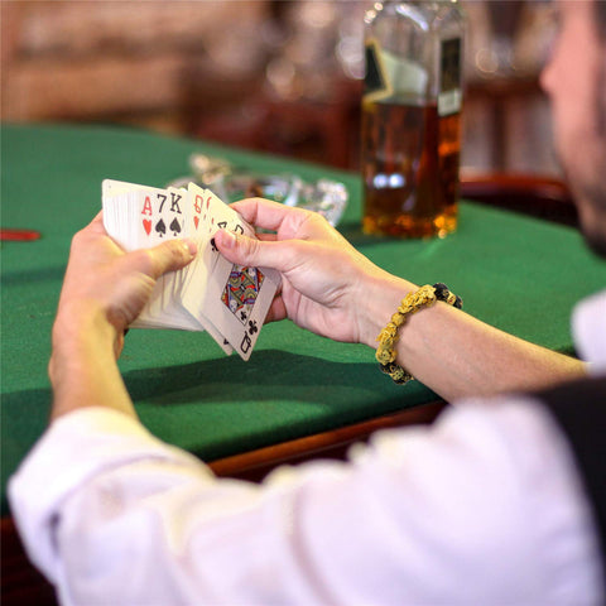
| line length the amber liquid in glass seen at 409,169 to the gold beaded bracelet seen at 400,318 | 30.1 centimetres. |
| the amber liquid in glass seen at 409,169 depth value | 114.6 centimetres. |
| pixel 270,388 depth | 82.7 centimetres. |
| pixel 210,219 depth beyond pixel 601,498 | 29.3 centimetres. |
| the gold beaded bracelet seen at 400,318-pixel 80,428 closer to camera | Pixel 80,428. |
